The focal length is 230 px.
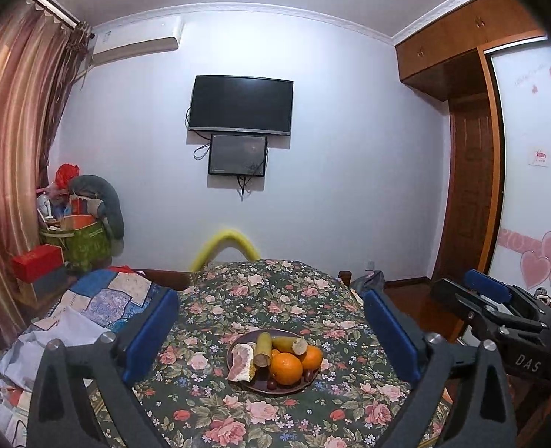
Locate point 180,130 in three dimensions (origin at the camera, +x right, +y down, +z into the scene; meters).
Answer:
(-0.701, -0.690, 1.478)

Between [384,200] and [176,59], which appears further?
[384,200]

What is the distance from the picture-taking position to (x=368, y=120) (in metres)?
1.672

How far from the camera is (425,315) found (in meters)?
1.551

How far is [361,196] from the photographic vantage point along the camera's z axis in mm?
1801

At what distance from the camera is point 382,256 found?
1.978m

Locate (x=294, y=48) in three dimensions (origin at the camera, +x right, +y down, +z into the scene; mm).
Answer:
(159, -1438, 1456)

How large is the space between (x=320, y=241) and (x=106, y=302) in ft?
5.121

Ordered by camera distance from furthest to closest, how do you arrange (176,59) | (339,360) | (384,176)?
(384,176), (176,59), (339,360)

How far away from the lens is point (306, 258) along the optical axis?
72.51 inches

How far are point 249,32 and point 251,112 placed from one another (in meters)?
0.790

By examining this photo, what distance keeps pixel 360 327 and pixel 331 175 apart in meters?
1.355

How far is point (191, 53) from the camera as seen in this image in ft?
4.414

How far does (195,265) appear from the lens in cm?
167.1

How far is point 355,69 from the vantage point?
155.9 centimetres

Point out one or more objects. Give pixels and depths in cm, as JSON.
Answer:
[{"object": "peeled pomelo wedge", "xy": [242, 362], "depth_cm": 38.1}, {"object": "green bag", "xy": [83, 245], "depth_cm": 111.5}]

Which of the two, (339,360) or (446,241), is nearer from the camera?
(339,360)

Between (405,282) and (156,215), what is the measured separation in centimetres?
245.2
